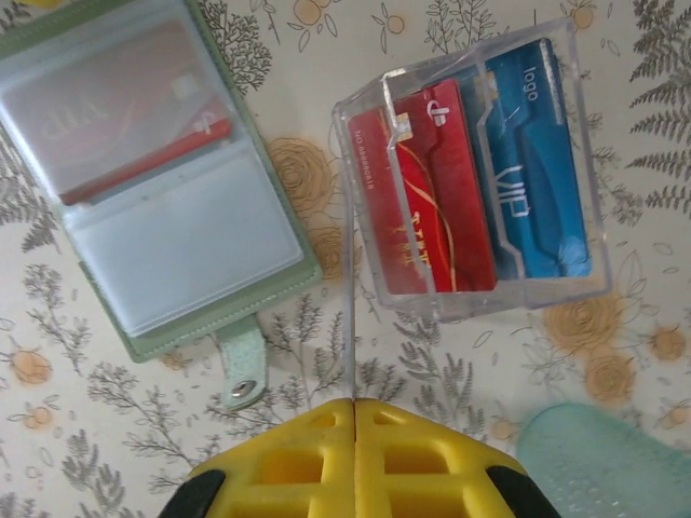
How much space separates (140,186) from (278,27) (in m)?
0.098

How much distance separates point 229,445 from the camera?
0.736 ft

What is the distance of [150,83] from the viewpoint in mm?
187

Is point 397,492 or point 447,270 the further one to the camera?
point 447,270

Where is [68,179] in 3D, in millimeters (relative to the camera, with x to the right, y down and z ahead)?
(-128, -36, 191)

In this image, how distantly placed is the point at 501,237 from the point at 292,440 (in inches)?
4.88

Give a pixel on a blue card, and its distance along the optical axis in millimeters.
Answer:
[534, 162], 163 millimeters

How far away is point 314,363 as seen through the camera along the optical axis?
0.221 meters

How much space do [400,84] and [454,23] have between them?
6.1cm

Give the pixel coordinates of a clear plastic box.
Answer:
(475,178)

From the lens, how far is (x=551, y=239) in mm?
168

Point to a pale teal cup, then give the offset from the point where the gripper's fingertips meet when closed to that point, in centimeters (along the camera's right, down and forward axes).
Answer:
(605, 454), offset (11.1, 5.1, 9.0)

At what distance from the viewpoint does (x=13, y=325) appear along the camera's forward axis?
0.206 meters

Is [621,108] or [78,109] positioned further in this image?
[621,108]

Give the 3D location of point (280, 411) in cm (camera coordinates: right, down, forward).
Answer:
(-3.6, 8.1, 22.4)

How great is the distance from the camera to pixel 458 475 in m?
0.060

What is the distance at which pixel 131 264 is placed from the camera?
199 mm

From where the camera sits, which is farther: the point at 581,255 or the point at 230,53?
the point at 230,53

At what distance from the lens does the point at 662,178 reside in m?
0.222

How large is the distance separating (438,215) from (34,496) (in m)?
0.253

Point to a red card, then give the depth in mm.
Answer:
(141, 108), 188 mm
